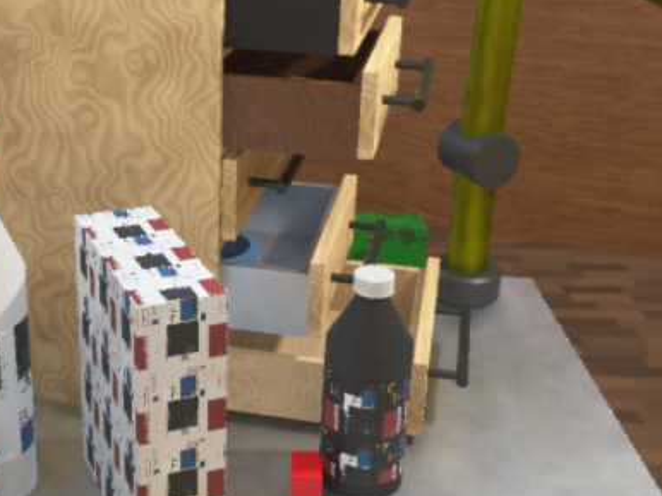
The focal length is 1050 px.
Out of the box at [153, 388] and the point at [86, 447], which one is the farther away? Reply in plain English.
That's the point at [86, 447].
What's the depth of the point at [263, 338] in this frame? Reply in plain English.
104.9 cm, roughly.
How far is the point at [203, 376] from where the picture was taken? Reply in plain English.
Approximately 69.2 cm.
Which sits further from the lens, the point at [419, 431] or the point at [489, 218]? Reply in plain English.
I'd go with the point at [489, 218].
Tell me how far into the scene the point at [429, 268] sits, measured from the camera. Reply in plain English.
106.2 cm.
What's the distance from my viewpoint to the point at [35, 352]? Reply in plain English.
92.3 cm.
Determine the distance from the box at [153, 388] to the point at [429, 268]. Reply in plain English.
~44.5 cm
